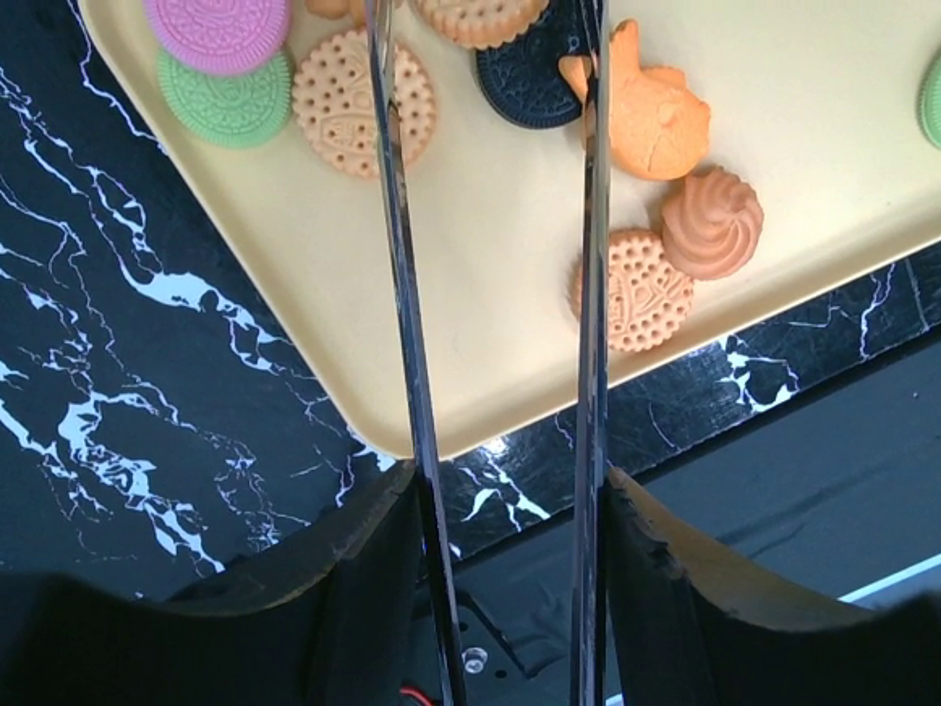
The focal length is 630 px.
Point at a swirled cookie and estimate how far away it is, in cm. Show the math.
Pixel: (713, 224)
Endpoints: (670, 264), (748, 186)
Size in pixels = √((748 - 670)² + (264 - 186)²) = 110 px
Real size ≈ 4.0 cm
Distance = focal length × real size / size in pixels = 630 × 4.0 / 110 = 22.9 cm
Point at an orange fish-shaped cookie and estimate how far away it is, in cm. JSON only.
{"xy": [648, 114], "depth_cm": 21.2}
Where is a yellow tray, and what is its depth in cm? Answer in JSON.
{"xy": [810, 178], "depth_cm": 24.5}
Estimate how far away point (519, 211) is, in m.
0.24
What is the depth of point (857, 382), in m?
0.29
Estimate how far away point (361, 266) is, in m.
0.25
